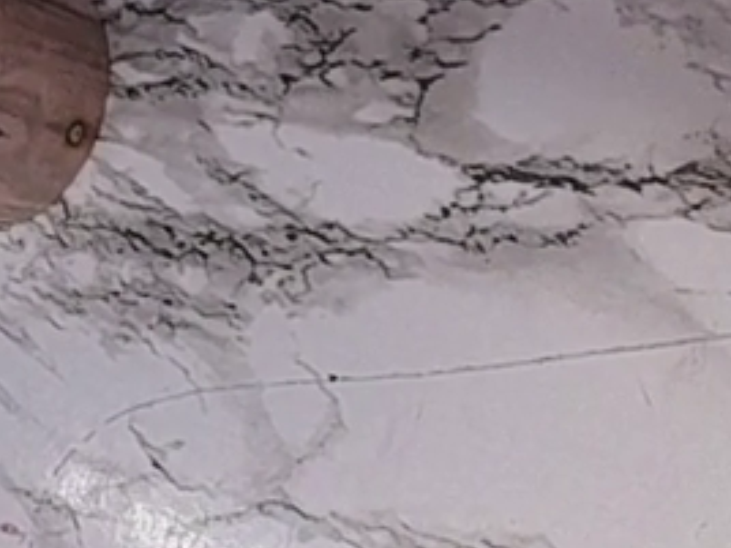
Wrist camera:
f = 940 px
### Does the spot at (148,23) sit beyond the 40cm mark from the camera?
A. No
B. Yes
A

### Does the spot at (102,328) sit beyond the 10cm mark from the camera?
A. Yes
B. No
A

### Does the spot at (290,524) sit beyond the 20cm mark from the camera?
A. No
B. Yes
B

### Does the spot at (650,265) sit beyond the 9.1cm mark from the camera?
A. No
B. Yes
B

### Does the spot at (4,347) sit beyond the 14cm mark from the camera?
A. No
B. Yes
B

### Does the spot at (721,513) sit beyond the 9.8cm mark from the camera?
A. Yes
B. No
A

